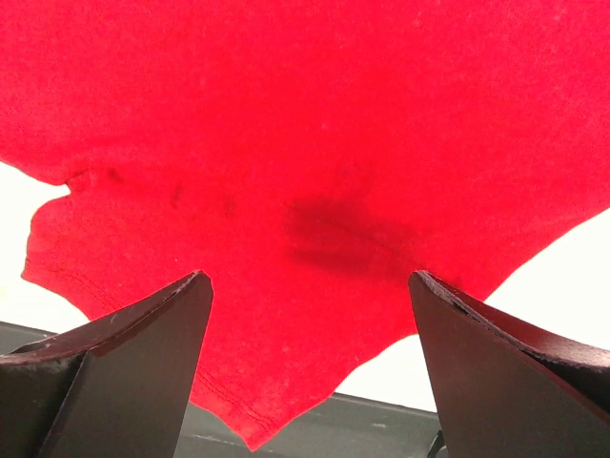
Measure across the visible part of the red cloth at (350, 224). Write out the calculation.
True size ≈ 27.5 cm
Edges: (32, 224), (578, 224)
Size in pixels = 578 - 32 = 546 px
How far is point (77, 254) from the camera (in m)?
0.206
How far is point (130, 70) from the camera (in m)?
0.164
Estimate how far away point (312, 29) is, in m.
0.150
